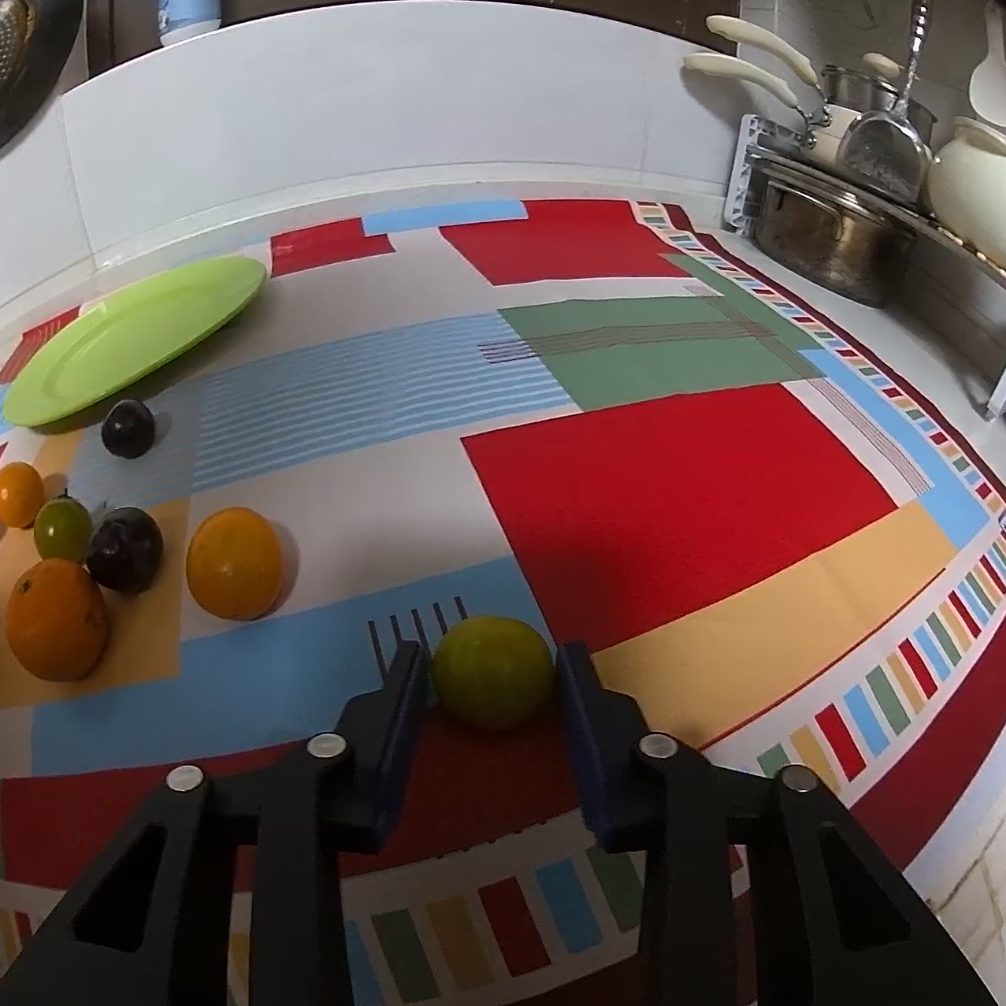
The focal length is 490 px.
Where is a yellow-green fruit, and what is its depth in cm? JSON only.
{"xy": [494, 672], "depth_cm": 10.6}
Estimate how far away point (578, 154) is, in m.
0.390
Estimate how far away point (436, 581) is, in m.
0.145
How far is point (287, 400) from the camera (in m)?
0.206
